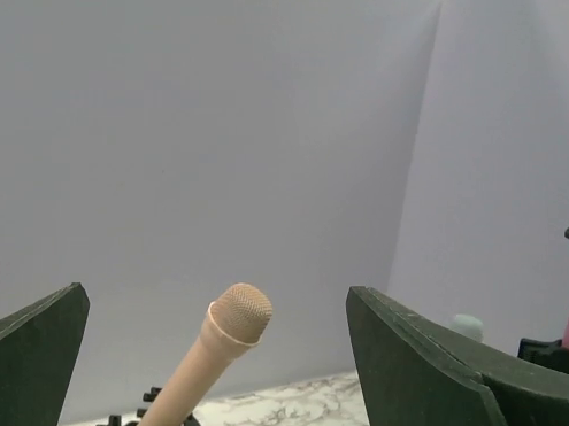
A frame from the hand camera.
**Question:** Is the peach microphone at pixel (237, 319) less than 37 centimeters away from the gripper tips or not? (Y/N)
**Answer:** Y.

